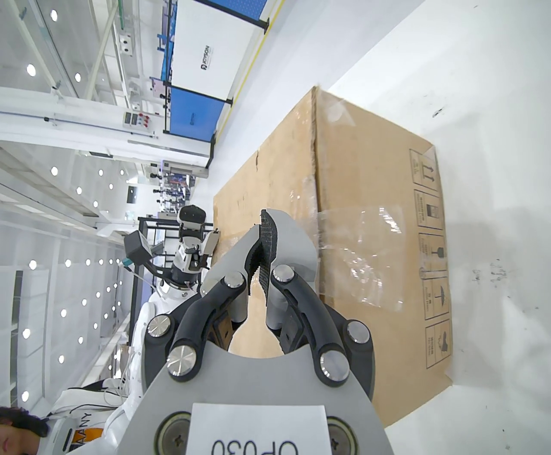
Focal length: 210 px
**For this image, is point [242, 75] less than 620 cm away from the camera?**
Yes

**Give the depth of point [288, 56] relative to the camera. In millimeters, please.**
Approximately 1833 mm

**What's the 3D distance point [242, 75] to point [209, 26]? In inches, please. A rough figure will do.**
Approximately 30 in

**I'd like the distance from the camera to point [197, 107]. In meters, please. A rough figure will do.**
Approximately 3.64 m

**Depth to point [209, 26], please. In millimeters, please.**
Approximately 2377 mm

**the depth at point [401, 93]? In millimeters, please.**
Approximately 233 mm

